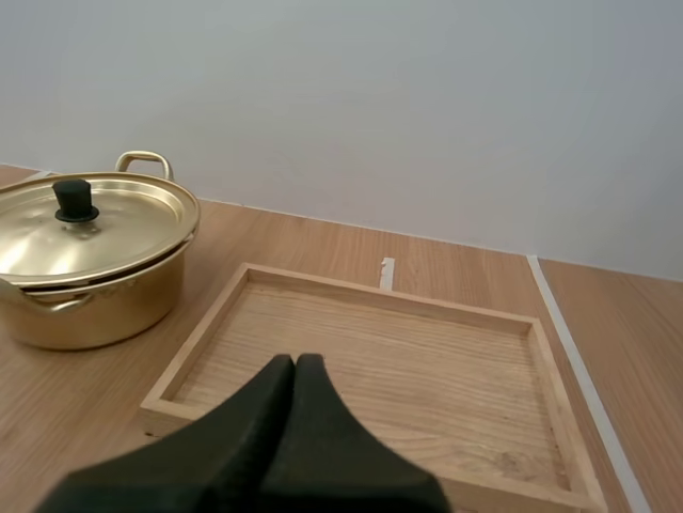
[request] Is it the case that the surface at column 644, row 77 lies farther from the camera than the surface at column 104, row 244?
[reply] Yes
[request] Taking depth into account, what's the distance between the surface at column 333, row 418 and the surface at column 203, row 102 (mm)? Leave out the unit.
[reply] 448
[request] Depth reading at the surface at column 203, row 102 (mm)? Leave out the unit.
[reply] 449
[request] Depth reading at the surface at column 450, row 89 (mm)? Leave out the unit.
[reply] 402
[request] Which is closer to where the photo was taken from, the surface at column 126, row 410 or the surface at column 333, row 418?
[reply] surface at column 333, row 418
